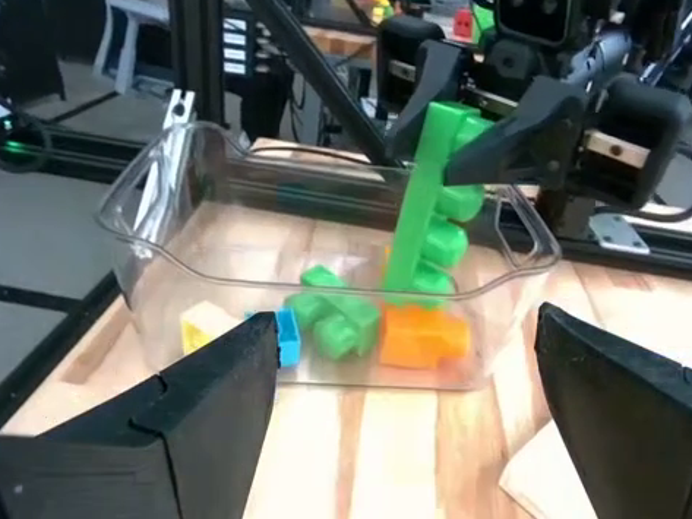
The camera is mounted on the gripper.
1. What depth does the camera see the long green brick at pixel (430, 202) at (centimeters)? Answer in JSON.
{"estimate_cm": 26.5}
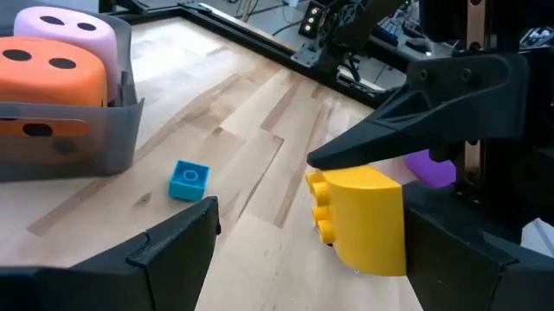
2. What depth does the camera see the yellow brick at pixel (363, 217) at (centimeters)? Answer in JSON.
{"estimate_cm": 9.3}
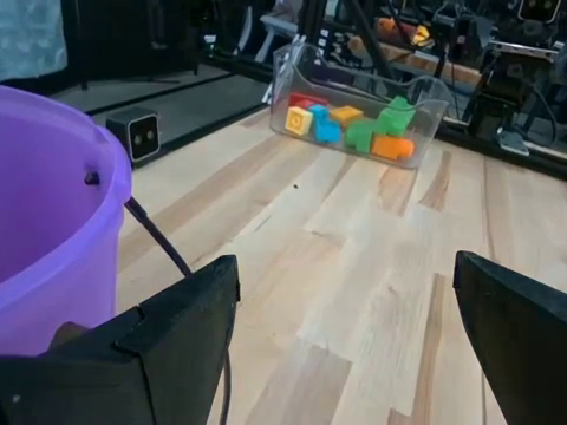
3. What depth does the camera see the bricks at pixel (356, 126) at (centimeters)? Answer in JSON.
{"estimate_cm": 53.5}
